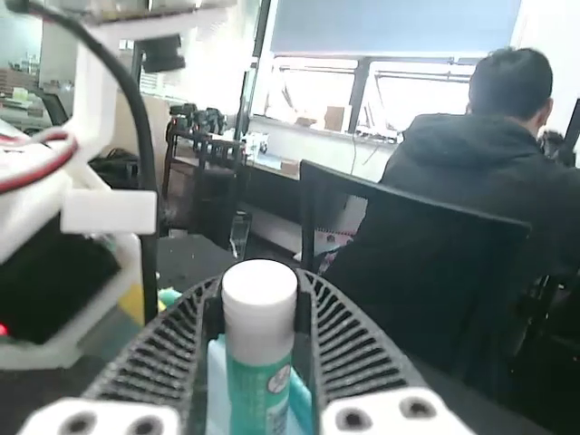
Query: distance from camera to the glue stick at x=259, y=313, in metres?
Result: About 0.109 metres.
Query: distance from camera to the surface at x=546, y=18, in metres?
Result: About 1.802 metres.
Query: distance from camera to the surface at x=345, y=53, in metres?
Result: About 2.581 metres.
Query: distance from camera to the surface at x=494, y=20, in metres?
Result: About 2.007 metres.
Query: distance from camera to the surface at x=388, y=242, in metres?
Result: About 0.705 metres.
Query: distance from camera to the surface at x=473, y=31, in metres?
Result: About 2.075 metres.
